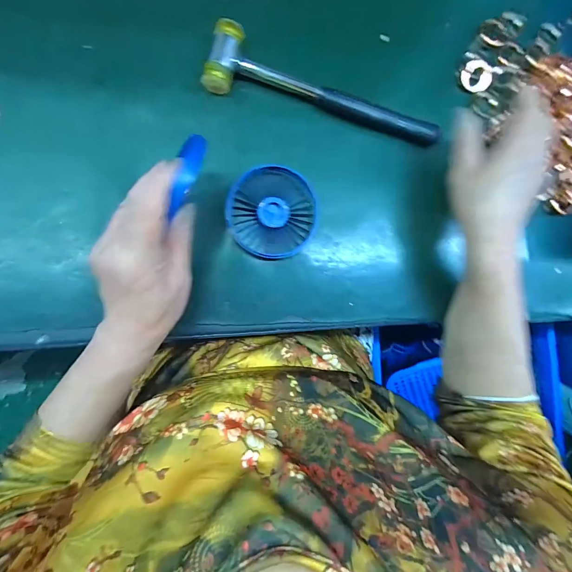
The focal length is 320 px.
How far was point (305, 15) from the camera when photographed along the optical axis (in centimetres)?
33.2

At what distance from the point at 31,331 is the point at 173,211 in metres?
0.190

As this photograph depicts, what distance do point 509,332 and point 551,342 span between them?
0.621m

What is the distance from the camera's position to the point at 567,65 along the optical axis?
34.8 centimetres

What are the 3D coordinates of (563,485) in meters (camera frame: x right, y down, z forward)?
(0.203, 0.146, 0.232)

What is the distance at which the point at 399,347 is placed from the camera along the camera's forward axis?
0.790m

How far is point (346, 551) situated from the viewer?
0.162 metres

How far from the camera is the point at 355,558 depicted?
160 mm

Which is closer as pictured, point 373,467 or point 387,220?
point 373,467

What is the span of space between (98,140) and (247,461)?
0.989 ft

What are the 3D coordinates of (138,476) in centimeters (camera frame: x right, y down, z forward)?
(-8.9, 11.5, 19.3)

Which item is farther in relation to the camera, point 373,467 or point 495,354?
point 495,354

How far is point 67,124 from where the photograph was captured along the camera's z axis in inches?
11.48

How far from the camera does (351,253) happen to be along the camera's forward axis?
13.06 inches

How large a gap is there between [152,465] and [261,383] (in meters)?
0.097

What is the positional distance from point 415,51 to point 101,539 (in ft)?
1.594

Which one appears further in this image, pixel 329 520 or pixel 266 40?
pixel 266 40

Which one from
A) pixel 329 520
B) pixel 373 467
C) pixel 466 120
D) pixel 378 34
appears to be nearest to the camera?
pixel 329 520

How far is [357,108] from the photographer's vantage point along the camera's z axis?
320 millimetres

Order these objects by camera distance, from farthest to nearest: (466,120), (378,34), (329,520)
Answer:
1. (378,34)
2. (466,120)
3. (329,520)

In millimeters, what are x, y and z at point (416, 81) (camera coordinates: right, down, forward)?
(141, -222, 346)

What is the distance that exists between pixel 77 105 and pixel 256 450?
0.336m

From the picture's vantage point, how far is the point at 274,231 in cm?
31.8
